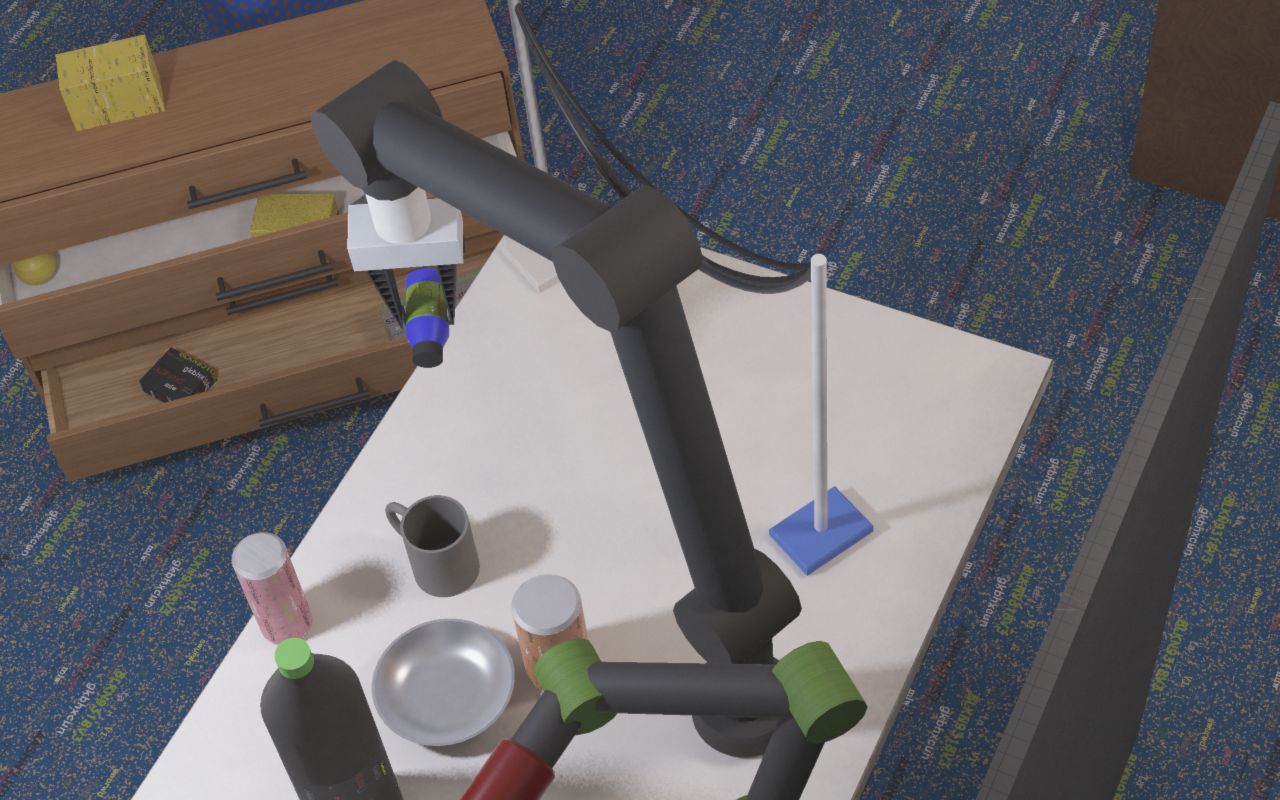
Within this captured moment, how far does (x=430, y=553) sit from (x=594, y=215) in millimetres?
571

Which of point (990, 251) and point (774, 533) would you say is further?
point (990, 251)

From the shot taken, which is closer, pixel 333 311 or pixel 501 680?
pixel 501 680

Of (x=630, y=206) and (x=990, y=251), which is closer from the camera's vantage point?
(x=630, y=206)

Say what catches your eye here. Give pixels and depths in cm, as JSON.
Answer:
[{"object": "bottle", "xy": [426, 317], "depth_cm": 207.2}, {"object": "can", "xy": [546, 617], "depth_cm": 198.6}]

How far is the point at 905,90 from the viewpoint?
11.611 ft

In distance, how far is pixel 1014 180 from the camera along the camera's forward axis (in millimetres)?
3405

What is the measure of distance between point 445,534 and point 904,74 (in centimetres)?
167.1

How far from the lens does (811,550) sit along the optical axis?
83.99 inches

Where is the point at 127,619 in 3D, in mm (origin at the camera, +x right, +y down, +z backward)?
(-730, 313, -3039)

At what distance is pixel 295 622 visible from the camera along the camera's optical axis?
210.3cm

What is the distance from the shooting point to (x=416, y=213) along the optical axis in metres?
1.91

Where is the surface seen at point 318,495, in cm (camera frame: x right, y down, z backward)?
(-47.4, 14.1, -314.2)

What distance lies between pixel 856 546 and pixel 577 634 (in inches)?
12.60

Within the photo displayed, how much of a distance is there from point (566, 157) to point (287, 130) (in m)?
0.78

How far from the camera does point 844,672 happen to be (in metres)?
1.70

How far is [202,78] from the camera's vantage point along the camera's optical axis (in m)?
2.87

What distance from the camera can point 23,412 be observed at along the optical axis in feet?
10.74
